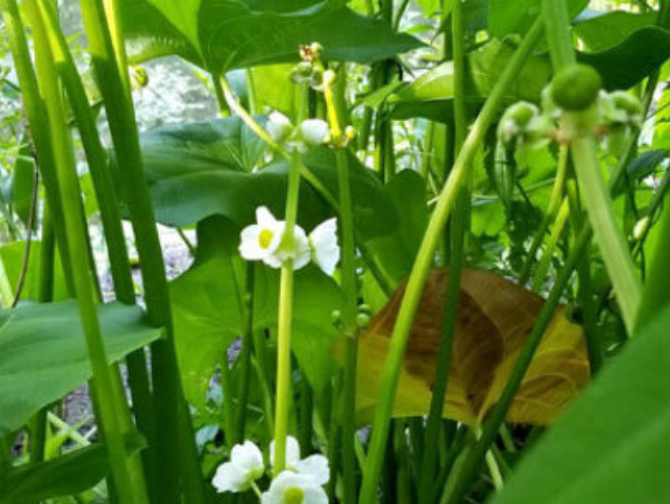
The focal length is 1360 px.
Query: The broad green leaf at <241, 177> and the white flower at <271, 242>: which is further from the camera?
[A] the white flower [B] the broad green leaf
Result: [B]
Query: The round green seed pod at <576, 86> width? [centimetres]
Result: 1.1 cm.
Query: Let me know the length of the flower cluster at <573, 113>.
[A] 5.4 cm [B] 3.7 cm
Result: [B]
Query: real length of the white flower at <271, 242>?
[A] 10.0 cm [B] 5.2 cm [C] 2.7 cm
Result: [C]
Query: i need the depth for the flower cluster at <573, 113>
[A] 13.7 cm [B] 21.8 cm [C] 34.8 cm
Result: [C]
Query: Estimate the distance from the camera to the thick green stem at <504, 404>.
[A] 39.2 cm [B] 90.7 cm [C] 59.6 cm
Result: [C]
